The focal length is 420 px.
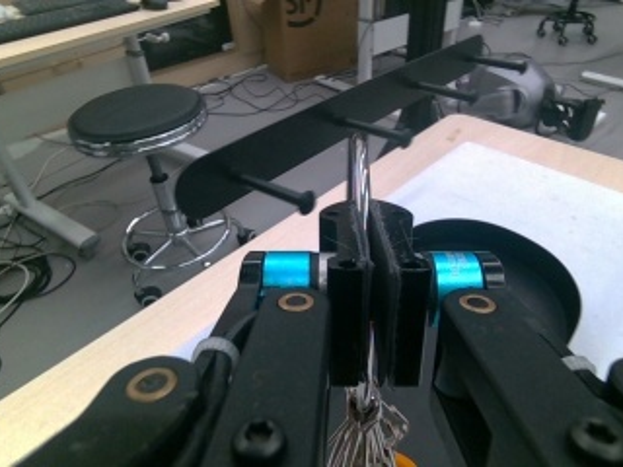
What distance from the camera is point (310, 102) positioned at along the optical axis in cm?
223.4

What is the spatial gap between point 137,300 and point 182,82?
168.3 cm

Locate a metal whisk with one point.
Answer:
(357, 176)

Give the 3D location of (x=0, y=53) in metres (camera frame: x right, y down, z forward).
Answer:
(-0.722, -0.420, 1.000)

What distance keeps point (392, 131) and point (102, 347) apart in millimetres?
305

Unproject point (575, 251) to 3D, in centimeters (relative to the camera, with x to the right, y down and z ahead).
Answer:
(24.7, 1.7, 38.5)

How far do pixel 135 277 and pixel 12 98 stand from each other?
749 millimetres

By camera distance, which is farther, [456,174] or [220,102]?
[220,102]

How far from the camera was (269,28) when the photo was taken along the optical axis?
7.852 ft

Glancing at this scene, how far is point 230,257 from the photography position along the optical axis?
1.426 feet

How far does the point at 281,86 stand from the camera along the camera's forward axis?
2.444 m

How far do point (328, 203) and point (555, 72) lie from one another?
2464 millimetres

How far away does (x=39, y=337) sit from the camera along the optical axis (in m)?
1.147

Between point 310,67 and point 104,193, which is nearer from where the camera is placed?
point 104,193

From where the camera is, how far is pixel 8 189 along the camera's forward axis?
1657 mm

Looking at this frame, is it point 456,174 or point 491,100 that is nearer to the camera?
point 456,174

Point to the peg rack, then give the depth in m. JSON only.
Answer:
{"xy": [331, 137], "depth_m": 0.209}

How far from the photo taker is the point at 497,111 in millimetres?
1743

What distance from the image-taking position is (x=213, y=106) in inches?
90.07
